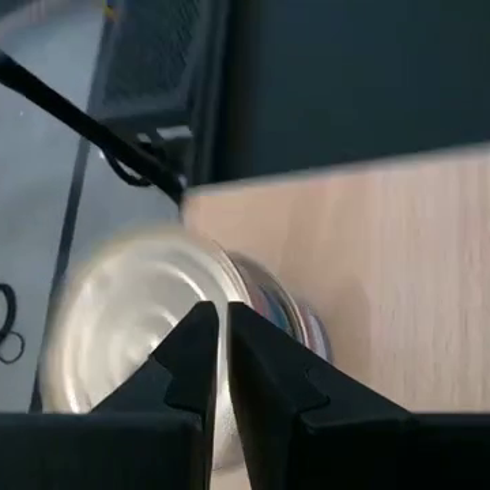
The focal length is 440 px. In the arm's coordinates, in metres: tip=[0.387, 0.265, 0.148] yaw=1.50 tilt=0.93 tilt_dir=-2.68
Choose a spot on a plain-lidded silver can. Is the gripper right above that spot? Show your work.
Plain-lidded silver can: at (161, 270)
Spot straight below the gripper: (343, 373)
Offset right in the picture ~ -0.032 m
Offset up in the picture ~ 0.027 m
Picture right, in the arm's axes = (cos(yaw), sin(yaw)) = (cos(1.50), sin(1.50)) = (0.071, 0.997)
Picture up, in the arm's axes = (-sin(yaw), cos(yaw)) = (-0.997, 0.071)
Move = offset right * picture right + offset up * picture up = -0.032 * (0.071, 0.997) + 0.027 * (-0.997, 0.071) = (-0.029, -0.030) m
New position = tip + move = (0.387, 0.265) + (-0.029, -0.030) = (0.358, 0.235) m
Length of the move = sqrt((-0.029)**2 + (-0.030)**2) = 0.042 m
Lined up (within 0.02 m)? 0.042 >= 0.02, so no
